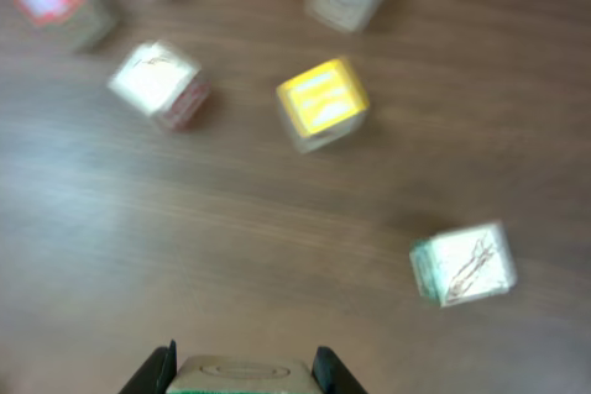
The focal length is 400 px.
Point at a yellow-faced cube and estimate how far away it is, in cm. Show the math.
Pixel: (323, 99)
Endpoints: (308, 70), (339, 137)
Apparent span = √((339 - 308)² + (137 - 70)²) = 74 px
Physical span ≈ 3.8 cm
Distance from the camera = focal length × physical span / apparent span = 400 × 3.8 / 74 = 20.5 cm
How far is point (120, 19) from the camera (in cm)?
24.8
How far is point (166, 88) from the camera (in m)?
0.207
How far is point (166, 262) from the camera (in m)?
0.229
